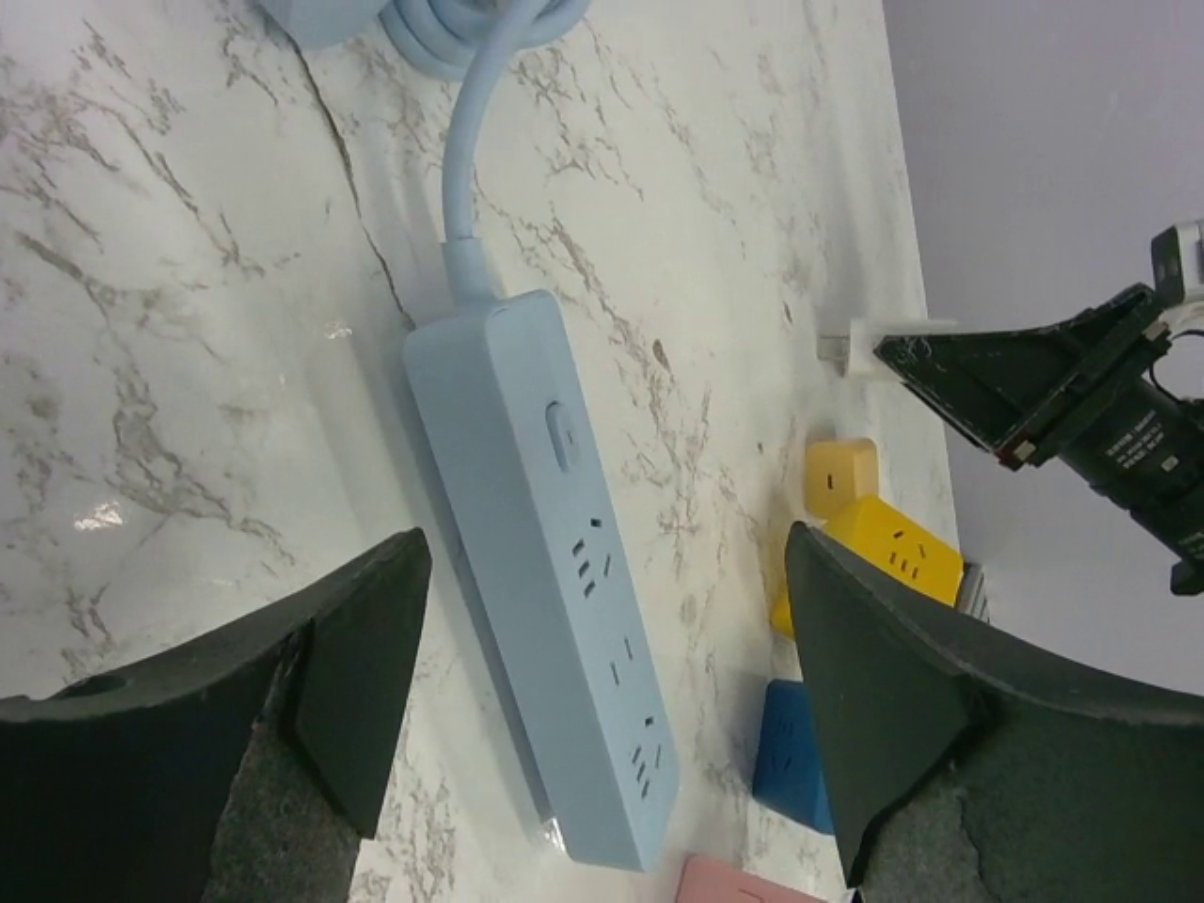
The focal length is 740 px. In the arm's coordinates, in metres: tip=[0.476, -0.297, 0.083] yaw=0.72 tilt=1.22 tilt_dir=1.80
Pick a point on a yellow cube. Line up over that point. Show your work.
Yellow cube: at (841, 469)
Spot straight below the gripper: (395, 542)
Error right in the image ≈ 0.271 m
Error up in the image ≈ 0.035 m
Image right, in the arm's axes = (cos(yaw), sin(yaw)) = (cos(0.72), sin(0.72)) = (0.752, 0.659)
Image up, in the arm's axes = (-sin(yaw), cos(yaw)) = (-0.659, 0.752)
Move = error right × image right + error up × image up = 0.271 × (0.752, 0.659) + 0.035 × (-0.659, 0.752) = (0.181, 0.205) m
New position = tip + move = (0.476, -0.297) + (0.181, 0.205) = (0.657, -0.092) m
Distance to move = √(0.181² + 0.205²) = 0.273 m
Lined up before the move (within 0.02 m)? 0.273 ≥ 0.02, so no
